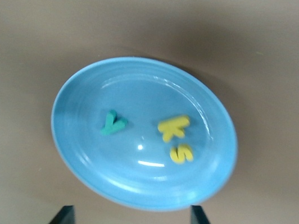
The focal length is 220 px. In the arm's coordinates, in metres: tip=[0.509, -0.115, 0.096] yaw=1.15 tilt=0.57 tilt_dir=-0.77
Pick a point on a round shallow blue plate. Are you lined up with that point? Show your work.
Round shallow blue plate: at (78, 155)
Going straight down, the gripper lands at: (155, 135)
Error right in the image ≈ -0.096 m
Error up in the image ≈ -0.036 m
Image right, in the arm's axes = (cos(yaw), sin(yaw)) = (cos(1.15), sin(1.15)) = (0.408, 0.913)
Image up, in the arm's axes = (-sin(yaw), cos(yaw)) = (-0.913, 0.408)
Move = error right × image right + error up × image up = -0.096 × (0.408, 0.913) + (-0.036) × (-0.913, 0.408) = (-0.006, -0.102) m
Target = tip + move = (0.509, -0.115) + (-0.006, -0.102) = (0.503, -0.217) m
Length of the move = √((-0.006)² + (-0.102)²) = 0.102 m
Lined up (within 0.02 m)? 0.102 ≥ 0.02, so no
